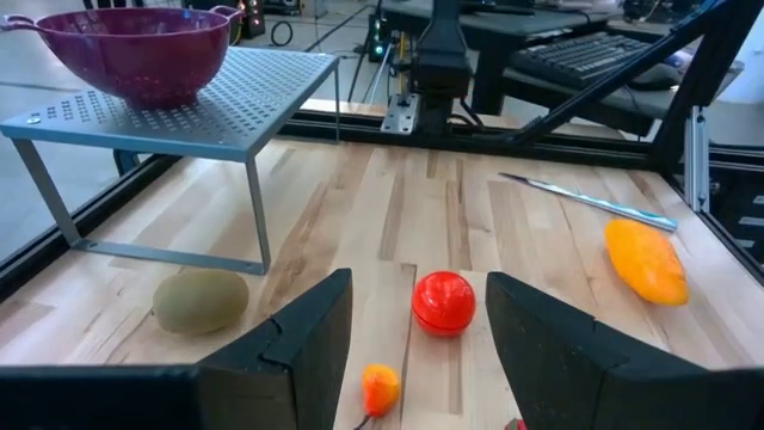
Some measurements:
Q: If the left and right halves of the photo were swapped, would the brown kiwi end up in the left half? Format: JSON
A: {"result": "no"}
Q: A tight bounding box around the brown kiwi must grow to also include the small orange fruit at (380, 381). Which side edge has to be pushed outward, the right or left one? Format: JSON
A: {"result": "right"}
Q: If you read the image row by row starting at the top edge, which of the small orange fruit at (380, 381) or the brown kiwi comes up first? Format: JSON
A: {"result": "the brown kiwi"}
